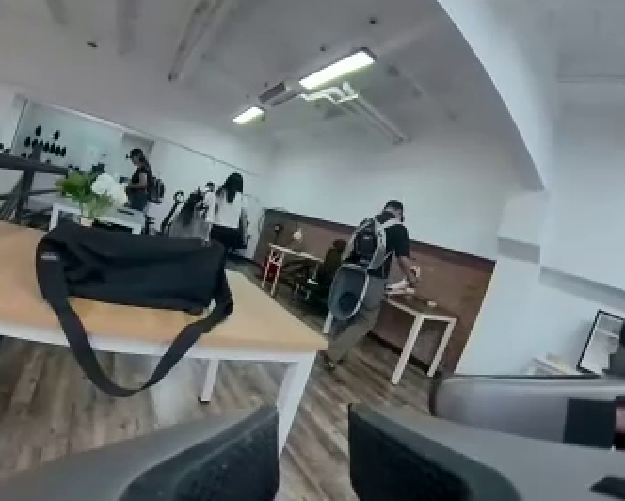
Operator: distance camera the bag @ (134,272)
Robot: 620 millimeters.
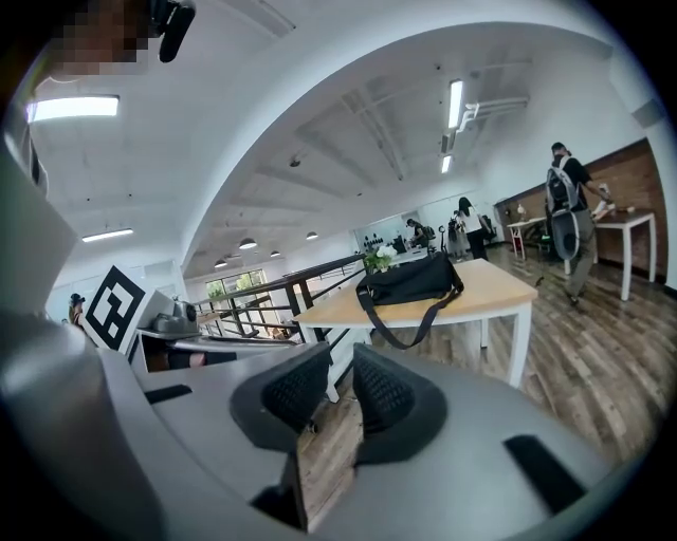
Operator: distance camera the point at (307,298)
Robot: 1305 millimeters.
